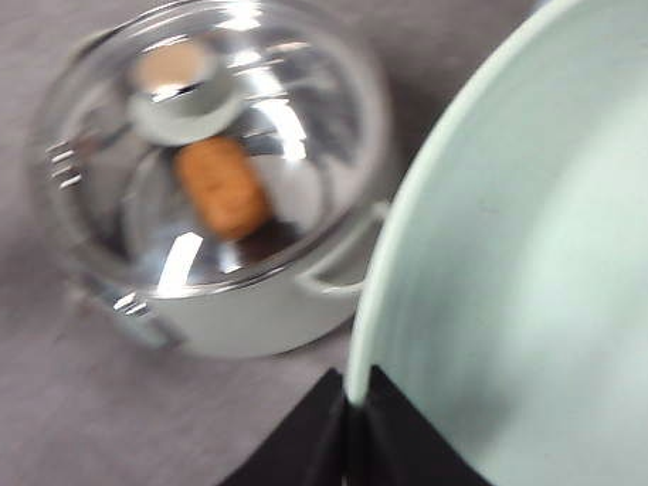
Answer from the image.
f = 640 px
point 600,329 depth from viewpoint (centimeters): 16.7
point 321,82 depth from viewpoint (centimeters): 46.6
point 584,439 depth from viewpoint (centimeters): 16.7
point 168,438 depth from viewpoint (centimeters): 47.5
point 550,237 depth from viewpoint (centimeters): 15.8
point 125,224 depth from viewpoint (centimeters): 46.6
